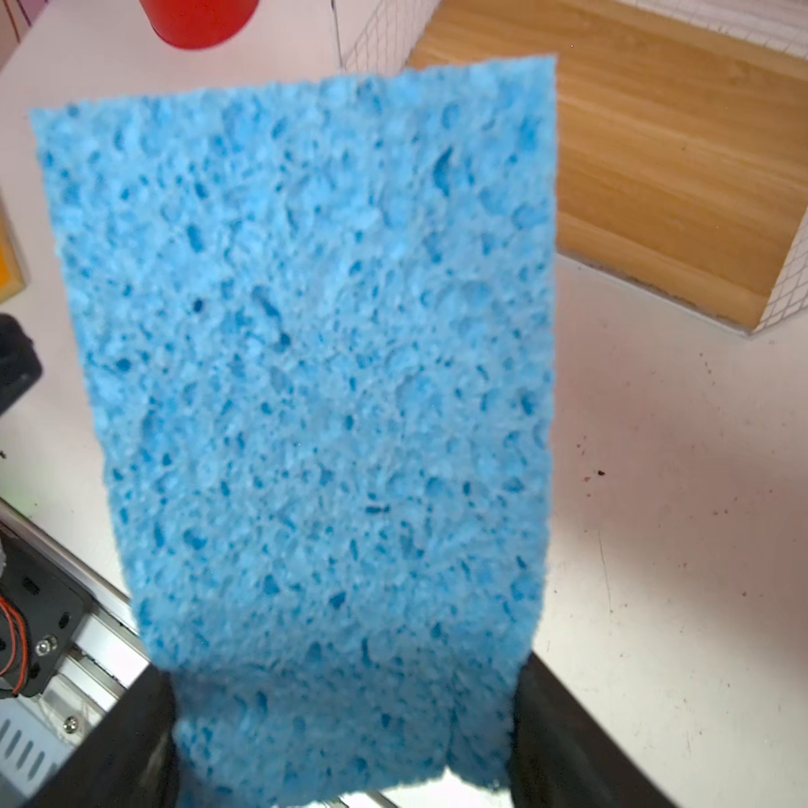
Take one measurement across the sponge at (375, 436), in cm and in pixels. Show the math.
True size: about 7.3 cm
Endpoints: (104, 462), (552, 420)
Size in the image = sqrt((552 - 104)^2 + (462 - 420)^2) = 450 px
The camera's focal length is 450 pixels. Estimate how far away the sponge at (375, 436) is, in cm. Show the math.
Distance = focal length * true size / size in the image = 450 * 7.3 / 450 = 7.3 cm
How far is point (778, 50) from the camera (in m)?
0.32
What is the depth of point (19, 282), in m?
0.37
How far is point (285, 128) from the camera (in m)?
0.06
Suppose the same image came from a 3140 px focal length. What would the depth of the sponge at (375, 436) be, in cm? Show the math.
Distance = focal length * true size / size in the image = 3140 * 7.3 / 450 = 50.9 cm
